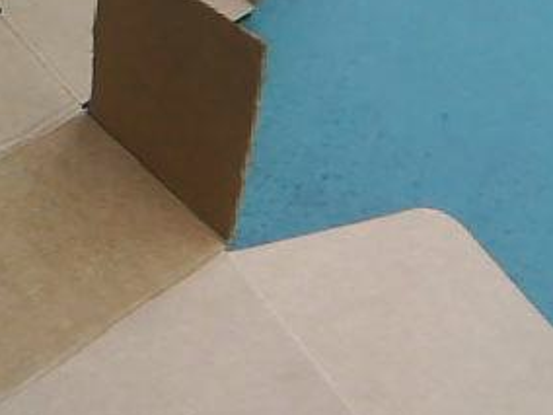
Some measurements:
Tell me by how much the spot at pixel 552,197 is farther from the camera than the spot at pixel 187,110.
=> 0.079 m
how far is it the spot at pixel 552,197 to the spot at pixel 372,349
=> 0.119 m
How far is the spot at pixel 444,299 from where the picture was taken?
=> 0.404 m
